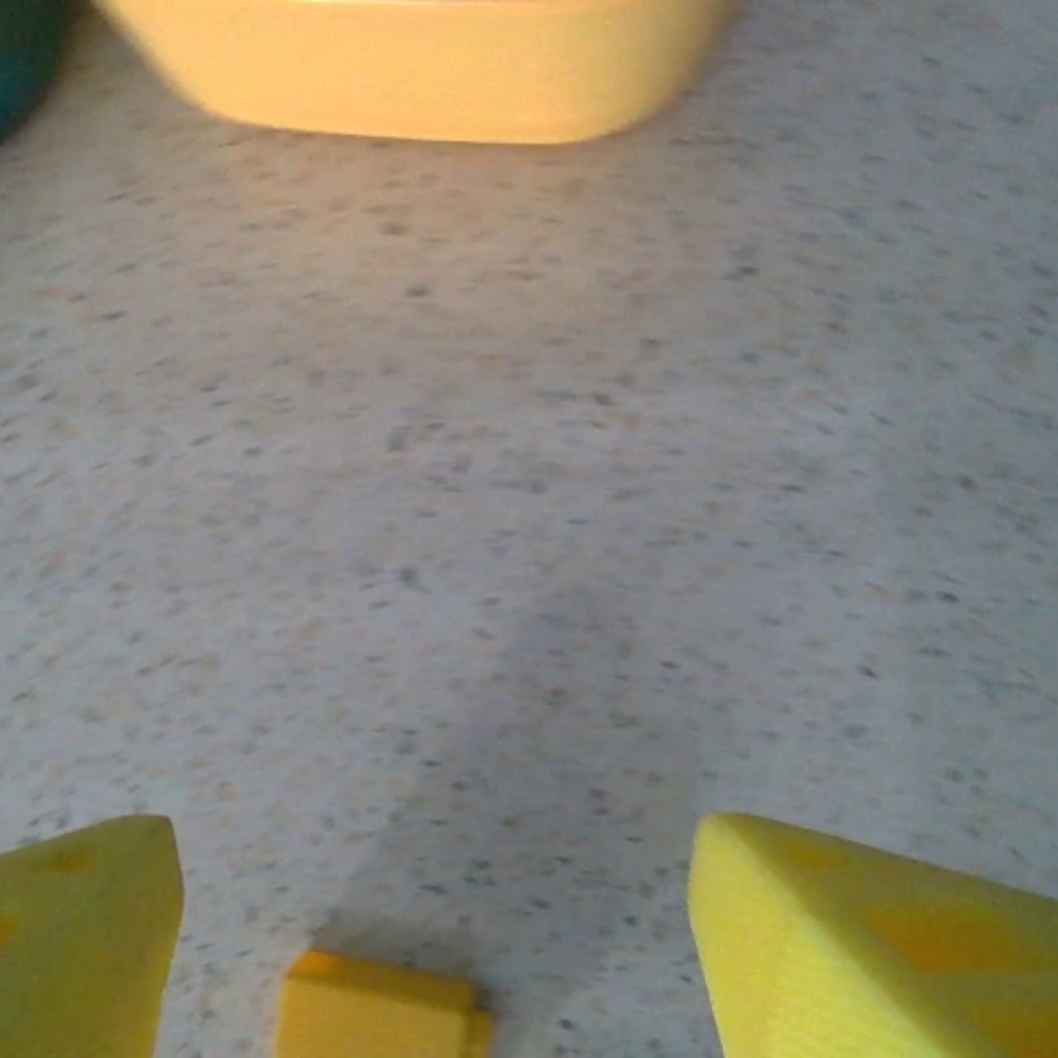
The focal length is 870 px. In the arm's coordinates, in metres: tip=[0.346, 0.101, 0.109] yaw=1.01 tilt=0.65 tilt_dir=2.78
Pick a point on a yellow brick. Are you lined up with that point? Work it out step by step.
Yellow brick: at (382, 1012)
Where the gripper would land if it went straight down: (498, 774)
Gap right in the picture ≈ -0.023 m
Gap up in the picture ≈ -0.045 m
Picture right, in the arm's axes = (cos(yaw), sin(yaw)) = (cos(1.01), sin(1.01)) = (0.532, 0.847)
Picture up, in the arm's axes = (-sin(yaw), cos(yaw)) = (-0.847, 0.532)
Move = gap right × picture right + gap up × picture up = -0.023 × (0.532, 0.847) + (-0.045) × (-0.847, 0.532) = (0.026, -0.043) m
Target = tip + move = (0.346, 0.101) + (0.026, -0.043) = (0.372, 0.058) m
Distance to move = √(0.026² + (-0.043)²) = 0.050 m
Lined up (within 0.02 m)? 0.050 ≥ 0.02, so no
